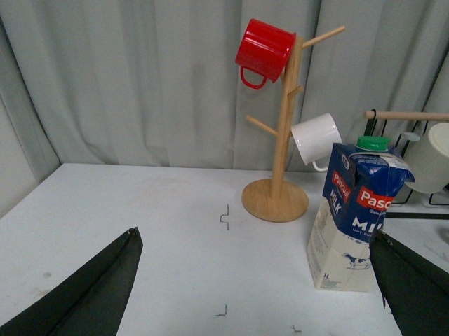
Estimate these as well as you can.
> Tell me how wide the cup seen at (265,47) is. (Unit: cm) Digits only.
6.5
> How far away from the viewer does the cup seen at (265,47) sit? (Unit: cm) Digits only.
37.0
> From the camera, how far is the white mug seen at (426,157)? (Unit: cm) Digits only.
42.9
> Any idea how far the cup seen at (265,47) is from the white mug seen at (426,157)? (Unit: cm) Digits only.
30.1
